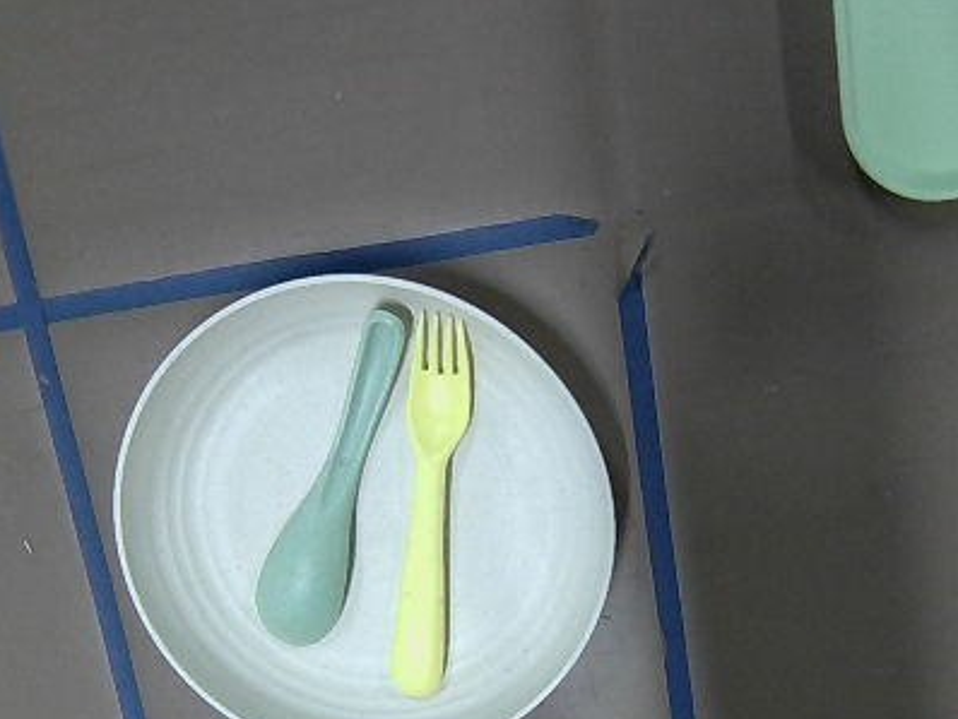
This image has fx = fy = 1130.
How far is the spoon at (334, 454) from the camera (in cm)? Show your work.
Real size ≈ 14.6 cm
Edges: (288, 640), (371, 311)
Apparent size = √((371 - 288)² + (640 - 311)²) = 339 px
Distance = focal length × real size / apparent size = 1130 × 14.6 / 339 = 48.7 cm
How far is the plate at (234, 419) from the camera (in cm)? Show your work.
Real size ≈ 20.5 cm
Edges: (183, 340), (542, 699)
Apparent size = √((542 - 183)² + (699 - 340)²) = 508 px
Distance = focal length × real size / apparent size = 1130 × 20.5 / 508 = 45.6 cm
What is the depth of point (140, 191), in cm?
45.7
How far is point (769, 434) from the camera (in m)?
0.467
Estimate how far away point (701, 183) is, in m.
0.442
